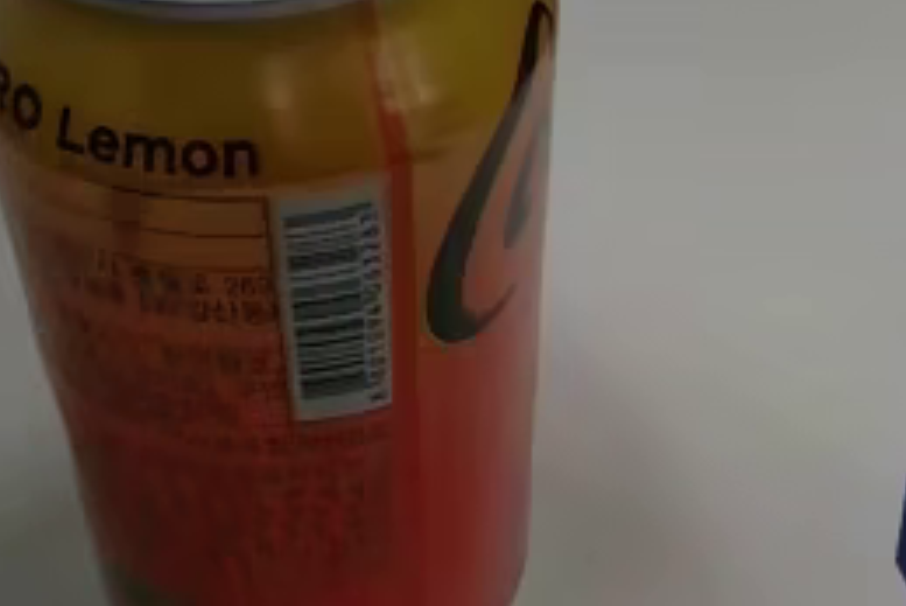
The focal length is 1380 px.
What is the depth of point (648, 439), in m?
0.237
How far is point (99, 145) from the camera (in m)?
0.129
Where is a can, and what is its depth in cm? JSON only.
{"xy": [264, 134], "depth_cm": 12.7}
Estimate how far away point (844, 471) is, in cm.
23.1
